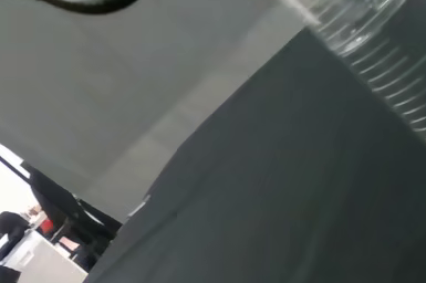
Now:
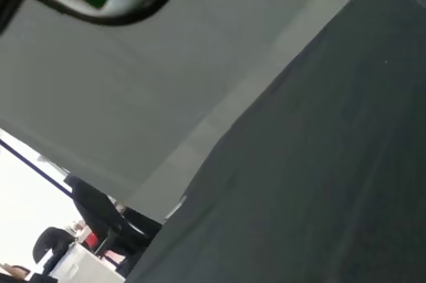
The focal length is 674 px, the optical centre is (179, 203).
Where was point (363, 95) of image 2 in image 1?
[324, 124]
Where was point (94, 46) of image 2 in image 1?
[60, 37]
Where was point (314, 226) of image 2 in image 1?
[276, 247]
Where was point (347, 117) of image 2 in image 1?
[309, 144]
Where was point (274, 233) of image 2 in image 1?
[239, 249]
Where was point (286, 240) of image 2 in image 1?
[250, 257]
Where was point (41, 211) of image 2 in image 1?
out of view
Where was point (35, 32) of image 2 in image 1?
[1, 18]
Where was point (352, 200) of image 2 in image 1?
[311, 228]
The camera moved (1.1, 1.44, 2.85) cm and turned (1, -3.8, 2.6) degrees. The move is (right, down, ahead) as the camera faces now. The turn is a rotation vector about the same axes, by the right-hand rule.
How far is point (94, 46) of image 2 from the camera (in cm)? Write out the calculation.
Match in image 1: (60, 37)
Lens distortion: small
With the camera's turn undone = (60, 37) rotated by (-1, 3.8, -2.6) degrees = (99, 55)
Shift in y = 55 - 46 = 9 px, too small to triangulate
Depth by eye ~ 166.5 cm
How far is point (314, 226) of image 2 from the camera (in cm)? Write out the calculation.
Match in image 1: (276, 247)
Lens distortion: small
With the camera's turn undone = (276, 247) rotated by (-1, 3.8, -2.6) degrees = (324, 254)
Shift in y = 254 - 226 = 28 px
Pixels from centre = 254 - 203 = 51 px
Depth = (focal length * move down - pixels from centre * move ahead) / shift = (674 * 1.44 - 51 * 2.85) / 28 = (970.56 - 145.35) / 28 = 825.21 / 28 = 29.5 cm
